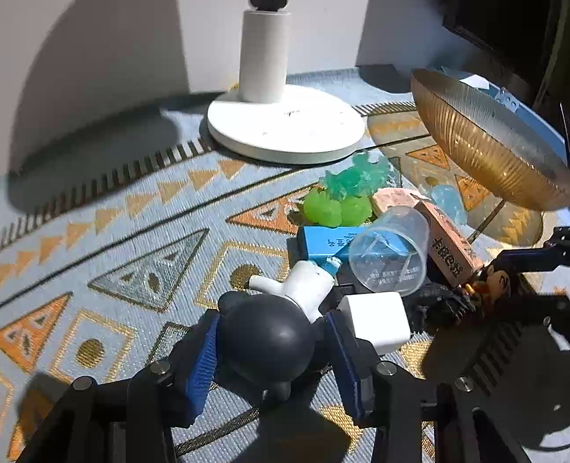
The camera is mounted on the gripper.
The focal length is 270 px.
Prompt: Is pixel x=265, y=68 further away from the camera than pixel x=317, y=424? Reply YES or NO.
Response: YES

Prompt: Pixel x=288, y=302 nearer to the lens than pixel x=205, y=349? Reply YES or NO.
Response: NO

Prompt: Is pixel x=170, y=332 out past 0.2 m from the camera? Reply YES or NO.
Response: NO

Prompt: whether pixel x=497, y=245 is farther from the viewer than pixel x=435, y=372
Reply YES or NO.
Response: YES

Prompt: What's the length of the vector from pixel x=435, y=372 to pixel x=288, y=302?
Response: 0.097 m

